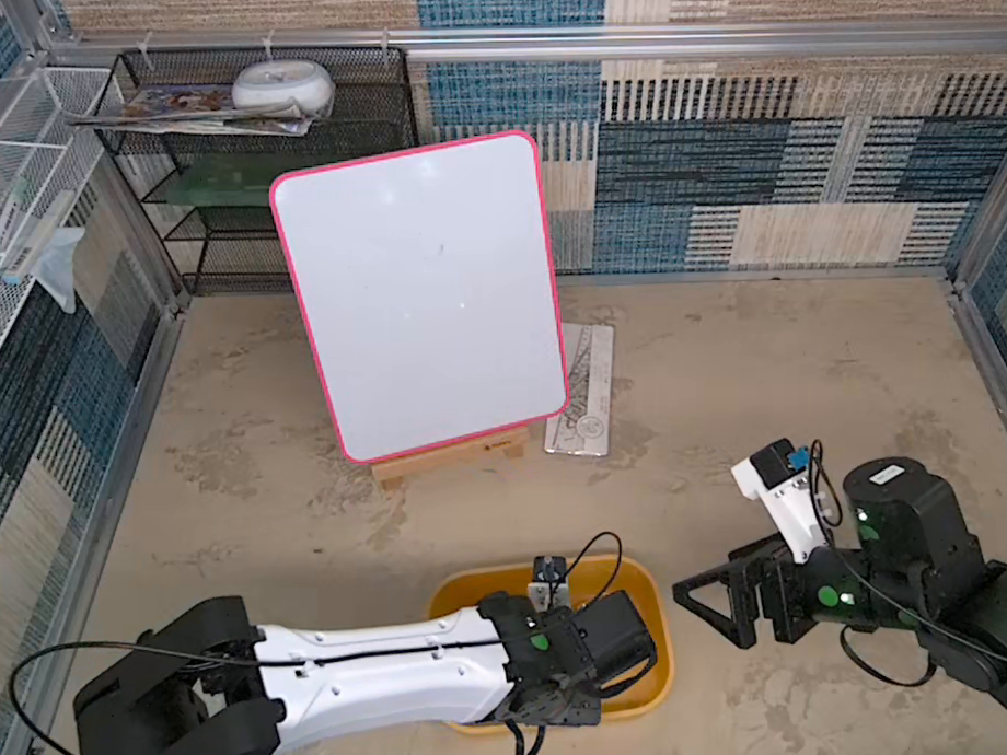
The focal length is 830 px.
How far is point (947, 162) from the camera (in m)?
1.123
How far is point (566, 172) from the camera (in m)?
1.129
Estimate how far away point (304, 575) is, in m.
0.944
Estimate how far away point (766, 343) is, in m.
1.166
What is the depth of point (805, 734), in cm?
83.3
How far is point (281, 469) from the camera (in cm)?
103.9
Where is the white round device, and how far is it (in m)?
(297, 86), 0.901 m
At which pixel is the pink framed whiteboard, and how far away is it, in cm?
(437, 263), 89.4 cm
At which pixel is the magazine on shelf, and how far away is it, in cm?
(158, 111), 92.5 cm
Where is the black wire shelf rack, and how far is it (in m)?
(203, 136), 0.815 m
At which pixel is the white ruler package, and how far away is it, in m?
(581, 427), 1.056 m
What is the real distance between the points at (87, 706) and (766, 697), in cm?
64.4
